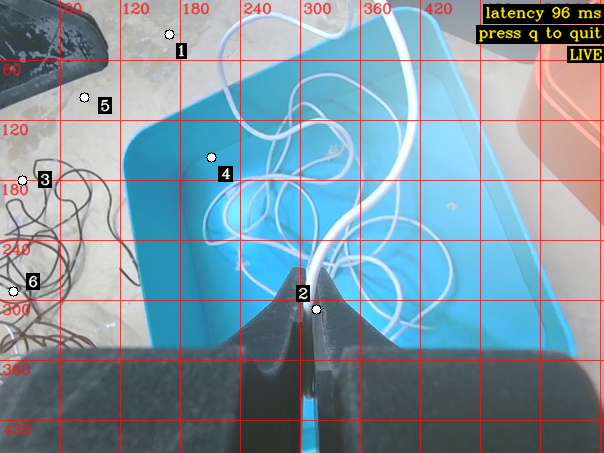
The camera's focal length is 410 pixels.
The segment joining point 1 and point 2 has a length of 29.9 centimeters.
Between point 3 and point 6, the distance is 9.2 centimeters.
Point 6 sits 33.0 centimeters from the camera.
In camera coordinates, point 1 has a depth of 32.3 centimeters.
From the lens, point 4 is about 28.3 centimeters away.
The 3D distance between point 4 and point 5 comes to 14.5 centimeters.
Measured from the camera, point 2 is 10.1 centimeters away.
